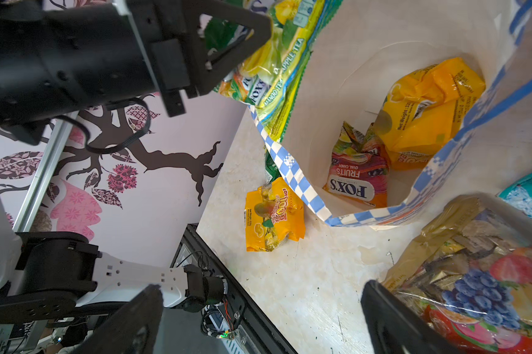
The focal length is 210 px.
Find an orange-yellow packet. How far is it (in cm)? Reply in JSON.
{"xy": [431, 99], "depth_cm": 28.3}
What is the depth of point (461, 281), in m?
0.227
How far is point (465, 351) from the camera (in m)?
0.235
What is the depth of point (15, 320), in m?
0.261
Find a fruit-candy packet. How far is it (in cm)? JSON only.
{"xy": [273, 213], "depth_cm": 45.2}
